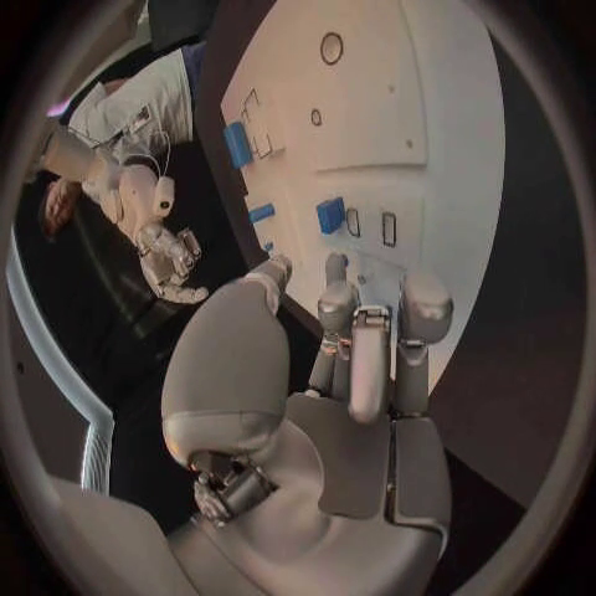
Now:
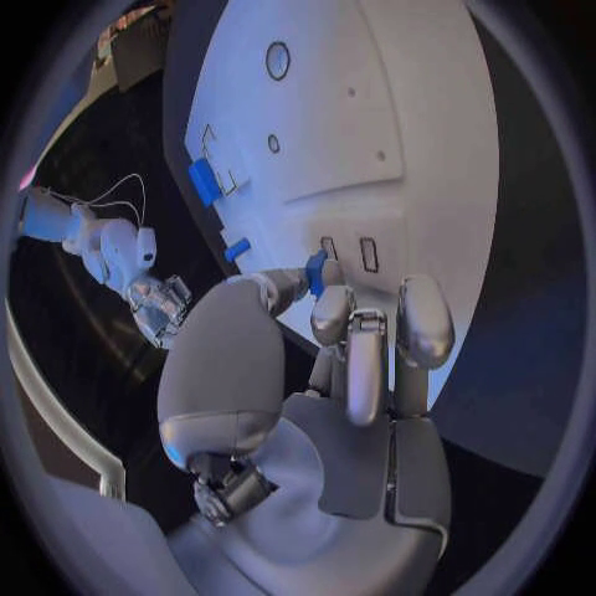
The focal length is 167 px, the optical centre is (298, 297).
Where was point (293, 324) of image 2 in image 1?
[301, 300]
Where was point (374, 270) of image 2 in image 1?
[391, 244]
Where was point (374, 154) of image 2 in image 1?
[404, 141]
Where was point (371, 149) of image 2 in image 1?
[402, 137]
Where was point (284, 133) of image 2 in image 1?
[328, 110]
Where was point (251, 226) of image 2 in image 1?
[279, 192]
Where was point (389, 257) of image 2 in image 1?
[406, 234]
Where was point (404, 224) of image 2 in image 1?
[422, 205]
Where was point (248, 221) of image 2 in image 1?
[276, 188]
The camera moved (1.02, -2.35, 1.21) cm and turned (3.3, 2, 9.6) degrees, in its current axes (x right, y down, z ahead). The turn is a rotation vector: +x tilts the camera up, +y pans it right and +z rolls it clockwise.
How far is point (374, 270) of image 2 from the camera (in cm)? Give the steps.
In image 1: (391, 244)
Lens distortion: too large to triangulate
Depth by eye ~ 11.7 cm
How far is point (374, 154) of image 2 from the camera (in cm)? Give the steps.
In image 1: (404, 141)
Lens distortion: too large to triangulate
Depth by eye ~ 7.1 cm
